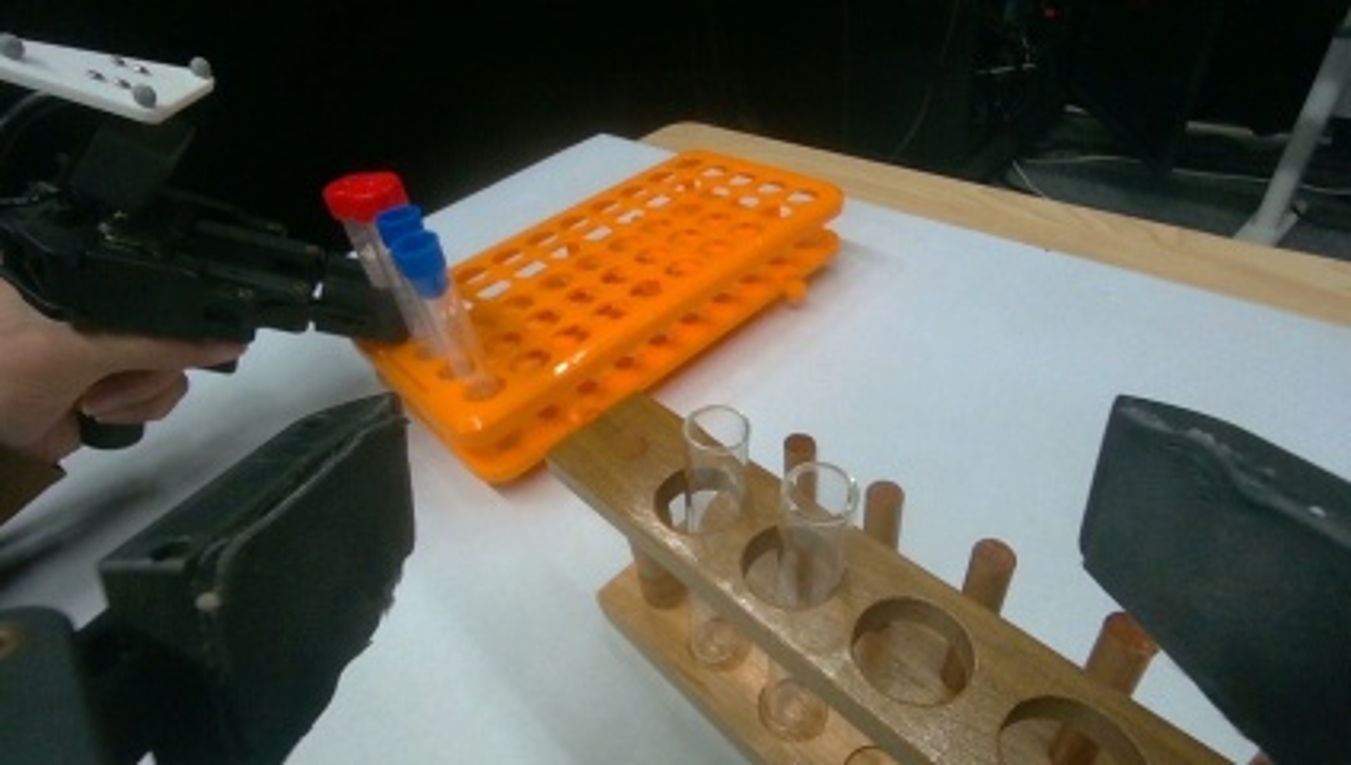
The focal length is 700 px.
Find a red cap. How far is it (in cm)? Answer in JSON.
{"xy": [364, 196], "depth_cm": 25.9}
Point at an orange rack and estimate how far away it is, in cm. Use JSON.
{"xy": [616, 288], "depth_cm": 32.8}
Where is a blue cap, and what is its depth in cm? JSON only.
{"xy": [419, 259], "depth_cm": 23.0}
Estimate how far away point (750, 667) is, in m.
0.210
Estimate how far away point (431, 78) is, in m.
1.097
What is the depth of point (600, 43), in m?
1.394
